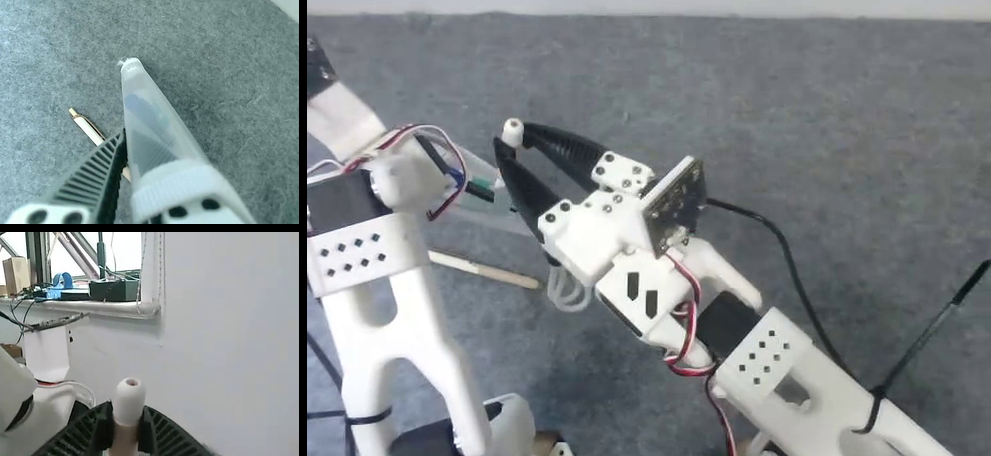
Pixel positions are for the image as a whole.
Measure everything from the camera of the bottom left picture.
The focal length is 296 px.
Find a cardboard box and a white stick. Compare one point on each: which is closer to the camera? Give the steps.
Cardboard box: pixel (15, 273), depth ≈ 137.3 cm
White stick: pixel (128, 394), depth ≈ 11.5 cm
Depths: 11.5 < 137.3
Answer: white stick
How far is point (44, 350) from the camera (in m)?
0.20
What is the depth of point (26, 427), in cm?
17.4
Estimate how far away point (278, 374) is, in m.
0.44
